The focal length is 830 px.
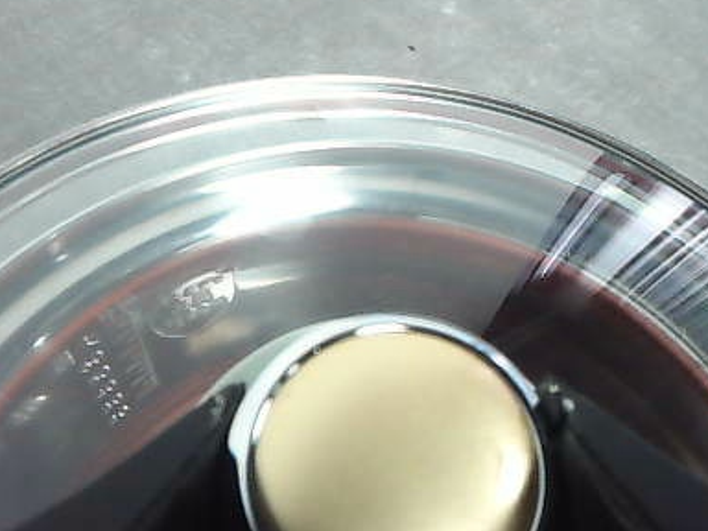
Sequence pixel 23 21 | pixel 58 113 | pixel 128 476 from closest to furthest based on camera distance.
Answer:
pixel 128 476, pixel 58 113, pixel 23 21

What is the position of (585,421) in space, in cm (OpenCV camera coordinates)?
(3.1, 2.1, 11.3)

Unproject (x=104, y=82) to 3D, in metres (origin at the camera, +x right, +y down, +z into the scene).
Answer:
(-0.131, -0.097, 0.446)

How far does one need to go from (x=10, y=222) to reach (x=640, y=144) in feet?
1.084

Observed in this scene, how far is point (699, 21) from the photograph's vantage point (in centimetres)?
47.9

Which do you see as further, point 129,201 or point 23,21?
point 23,21

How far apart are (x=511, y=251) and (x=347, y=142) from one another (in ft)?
0.154

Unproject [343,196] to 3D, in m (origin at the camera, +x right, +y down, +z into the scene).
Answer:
(-0.002, -0.016, 0.197)

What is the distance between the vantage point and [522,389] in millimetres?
116

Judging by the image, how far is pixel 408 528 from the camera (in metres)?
0.104

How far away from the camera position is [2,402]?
0.180 metres

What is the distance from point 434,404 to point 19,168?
12.1cm

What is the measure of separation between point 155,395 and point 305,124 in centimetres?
7.1

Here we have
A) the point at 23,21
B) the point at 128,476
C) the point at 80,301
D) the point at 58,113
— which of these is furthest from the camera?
the point at 23,21

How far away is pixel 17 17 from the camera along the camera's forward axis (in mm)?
474

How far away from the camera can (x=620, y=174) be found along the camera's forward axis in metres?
0.194

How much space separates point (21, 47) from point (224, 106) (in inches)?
12.28

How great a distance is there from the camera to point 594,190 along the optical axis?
193 millimetres

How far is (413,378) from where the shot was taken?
0.373 feet

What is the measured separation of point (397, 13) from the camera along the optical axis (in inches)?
18.90

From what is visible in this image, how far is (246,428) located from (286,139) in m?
0.097

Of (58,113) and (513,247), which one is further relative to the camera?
(58,113)
